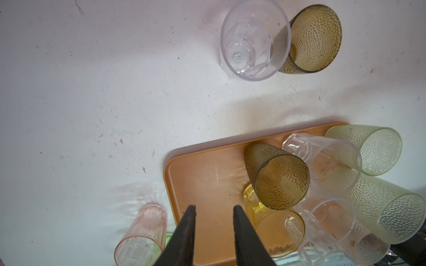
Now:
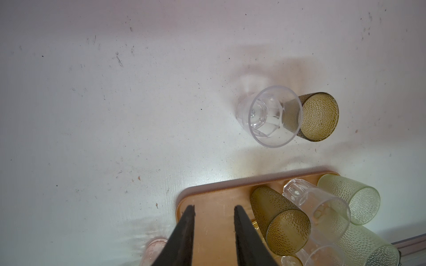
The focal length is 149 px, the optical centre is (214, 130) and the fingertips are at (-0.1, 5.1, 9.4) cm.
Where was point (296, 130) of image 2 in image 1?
[284, 56]
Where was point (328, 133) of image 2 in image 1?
[328, 61]
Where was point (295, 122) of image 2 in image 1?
[283, 47]
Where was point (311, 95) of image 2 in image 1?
[301, 11]
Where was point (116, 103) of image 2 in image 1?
[84, 58]
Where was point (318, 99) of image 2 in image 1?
[315, 22]
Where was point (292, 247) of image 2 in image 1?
[289, 201]
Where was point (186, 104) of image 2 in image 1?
[161, 53]
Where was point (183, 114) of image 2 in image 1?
[159, 65]
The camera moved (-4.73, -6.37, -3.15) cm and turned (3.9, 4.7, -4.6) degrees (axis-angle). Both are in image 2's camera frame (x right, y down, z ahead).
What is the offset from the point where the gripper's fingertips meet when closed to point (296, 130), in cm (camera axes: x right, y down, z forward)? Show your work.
Same point in image 1: (284, 56)
Lens distortion: small, but non-square pixels can throw off triangulation
Depth ≈ 22.8 cm
Right of the camera = (x - centre x) × depth / focal length = (296 - 214) × 22.8 / 149 = 12.5 cm
Down from the camera = (y - centre y) × depth / focal length = (130 - 130) × 22.8 / 149 = 0.0 cm
Offset = (right, down, depth) - fingertips = (12.5, 0.0, 22.8) - (-0.1, 5.1, 9.4) = (12.6, -5.1, 13.4) cm
Is that point where the fingertips would close? no
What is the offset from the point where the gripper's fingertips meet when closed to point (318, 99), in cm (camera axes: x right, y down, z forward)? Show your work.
Same point in image 1: (315, 22)
Lens distortion: small
Without the rotation = (315, 22) rotated by (-3.9, -4.7, 4.6) degrees = (301, 49)
Shift in y = 49 - 99 = -50 px
Pixels from centre = 49 - 130 = -81 px
Depth = (focal length × move down - pixels from centre × move ahead) / shift = (149 × (-6.37) - (-81) × (-3.15)) / (-50) = (-949.13 - 255.15) / (-50) = -1204.28 / (-50) = 24.1 cm
Right of the camera ≈ 16.9 cm
Down from the camera ≈ -4.7 cm
Offset = (right, down, depth) - fingertips = (16.9, -4.7, 24.1) - (-0.1, 5.1, 9.4) = (17.0, -9.8, 14.7) cm
Is that point where the fingertips would close? no
